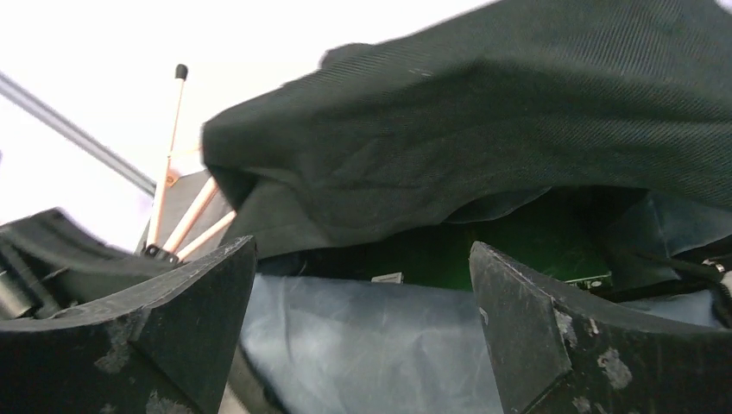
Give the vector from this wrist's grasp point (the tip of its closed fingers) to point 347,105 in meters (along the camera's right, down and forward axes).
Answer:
(-0.006, -0.060, 0.009)

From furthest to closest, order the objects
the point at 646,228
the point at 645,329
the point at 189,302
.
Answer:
the point at 646,228
the point at 189,302
the point at 645,329

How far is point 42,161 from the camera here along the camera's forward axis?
0.739 metres

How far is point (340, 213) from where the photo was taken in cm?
21.8

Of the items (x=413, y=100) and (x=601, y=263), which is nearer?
(x=413, y=100)

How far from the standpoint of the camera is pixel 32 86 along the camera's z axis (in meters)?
0.716

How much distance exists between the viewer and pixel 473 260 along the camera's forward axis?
149 mm

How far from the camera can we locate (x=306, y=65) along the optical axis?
0.648 metres

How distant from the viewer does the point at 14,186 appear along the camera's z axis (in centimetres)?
69.2

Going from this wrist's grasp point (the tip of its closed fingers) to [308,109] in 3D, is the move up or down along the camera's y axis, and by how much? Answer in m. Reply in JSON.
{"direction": "up", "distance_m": 0.062}

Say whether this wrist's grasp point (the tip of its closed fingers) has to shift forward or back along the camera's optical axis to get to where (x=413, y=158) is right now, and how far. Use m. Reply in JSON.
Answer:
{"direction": "forward", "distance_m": 0.025}

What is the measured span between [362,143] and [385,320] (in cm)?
10.6

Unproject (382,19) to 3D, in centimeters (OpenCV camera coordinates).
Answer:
(2.3, -29.2, 57.4)

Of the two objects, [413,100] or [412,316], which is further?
[412,316]

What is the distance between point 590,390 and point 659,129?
0.092m

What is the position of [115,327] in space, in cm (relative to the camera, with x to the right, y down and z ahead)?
(-4.7, 2.2, 6.9)

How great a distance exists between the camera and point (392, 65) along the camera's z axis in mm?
142

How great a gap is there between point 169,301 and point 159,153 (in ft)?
2.937

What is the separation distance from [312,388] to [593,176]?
17.5 cm

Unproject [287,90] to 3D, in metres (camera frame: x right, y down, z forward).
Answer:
(-0.038, -0.055, 0.176)

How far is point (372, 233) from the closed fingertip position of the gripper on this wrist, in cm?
7.1

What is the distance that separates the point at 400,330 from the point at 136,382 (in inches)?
6.14

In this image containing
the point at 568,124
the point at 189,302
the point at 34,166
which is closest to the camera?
the point at 189,302

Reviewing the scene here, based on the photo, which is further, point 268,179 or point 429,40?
point 268,179

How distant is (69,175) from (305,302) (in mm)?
822

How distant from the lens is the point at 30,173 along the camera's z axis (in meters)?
0.718

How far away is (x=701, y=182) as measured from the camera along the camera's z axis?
122mm
